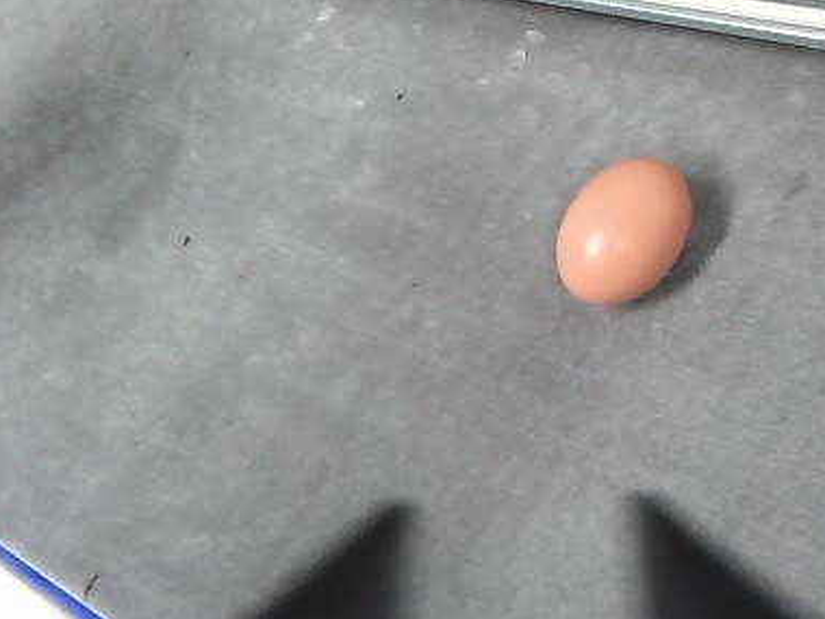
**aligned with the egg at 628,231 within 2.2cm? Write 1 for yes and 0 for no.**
0

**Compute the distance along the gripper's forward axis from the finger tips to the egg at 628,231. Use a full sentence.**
The remaining forward travel before the fingers are even with the egg at 628,231 is 21.9cm.

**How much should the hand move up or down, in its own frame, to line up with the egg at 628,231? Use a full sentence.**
The up/down offset of the egg at 628,231 from the tool axis, in the gripper's own frame, is 3.1cm down.

